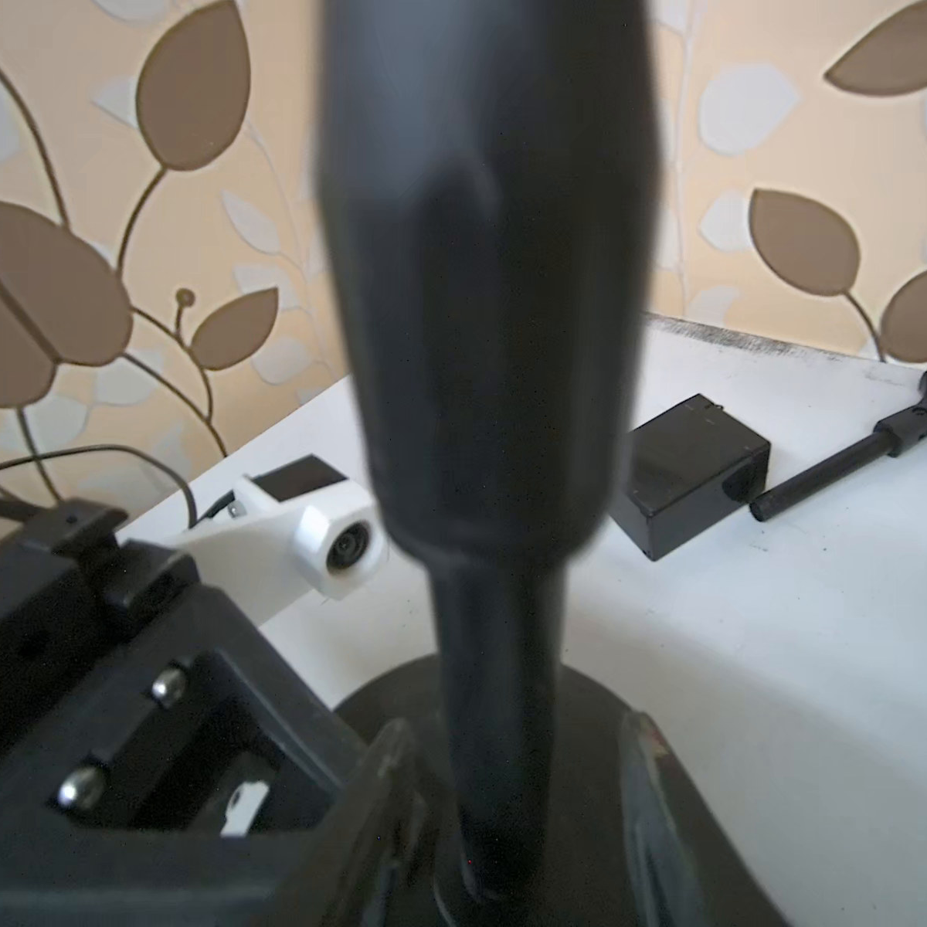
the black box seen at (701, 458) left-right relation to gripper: Right.
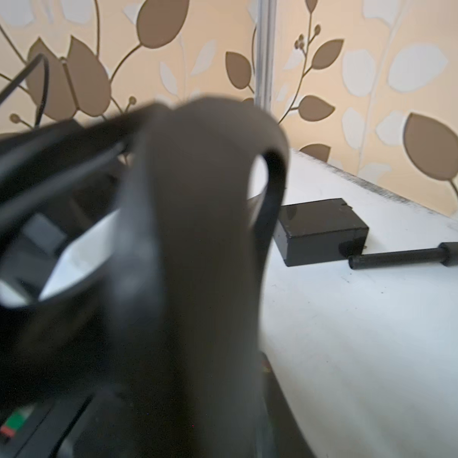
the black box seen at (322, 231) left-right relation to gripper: Right.
